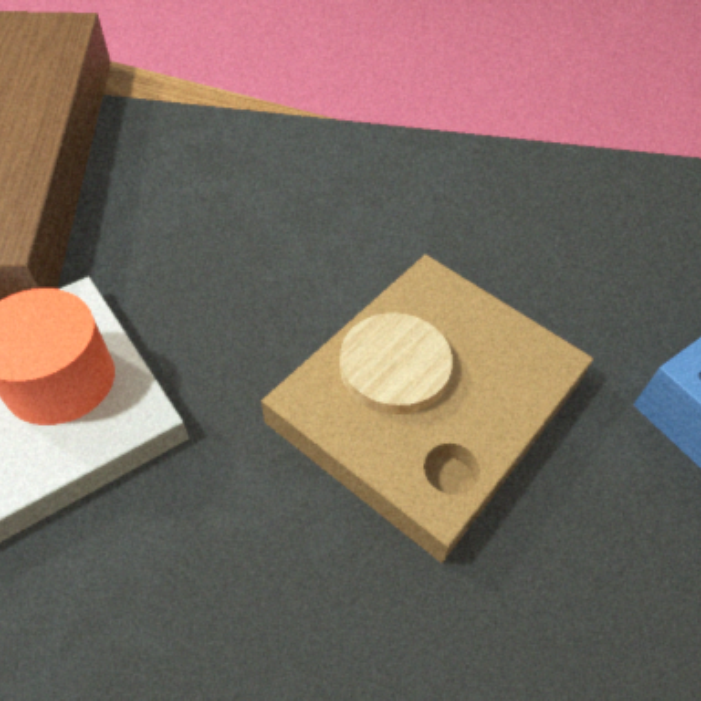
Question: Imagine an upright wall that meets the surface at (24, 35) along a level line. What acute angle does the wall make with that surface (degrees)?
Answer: roughly 90°

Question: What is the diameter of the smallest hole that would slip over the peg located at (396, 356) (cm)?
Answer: roughly 4 cm

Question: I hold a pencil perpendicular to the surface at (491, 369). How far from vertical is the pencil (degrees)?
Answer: roughly 0°

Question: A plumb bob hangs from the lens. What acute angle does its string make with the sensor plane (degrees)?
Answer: roughly 54°

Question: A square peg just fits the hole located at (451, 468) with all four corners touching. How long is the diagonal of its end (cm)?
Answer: roughly 2 cm

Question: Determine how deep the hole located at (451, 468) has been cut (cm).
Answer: roughly 1 cm

